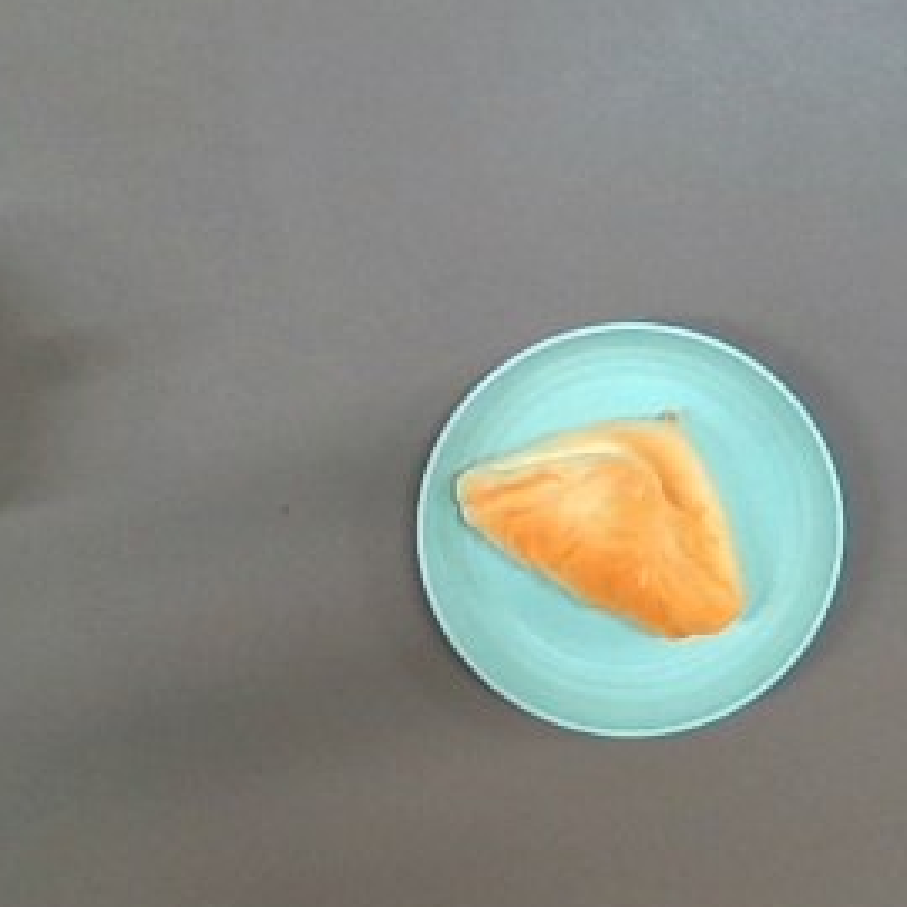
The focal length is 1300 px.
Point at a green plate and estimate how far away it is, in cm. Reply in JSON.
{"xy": [562, 660], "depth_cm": 62.5}
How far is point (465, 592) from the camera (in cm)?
61.5
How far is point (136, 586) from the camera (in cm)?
63.4
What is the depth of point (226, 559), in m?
0.63
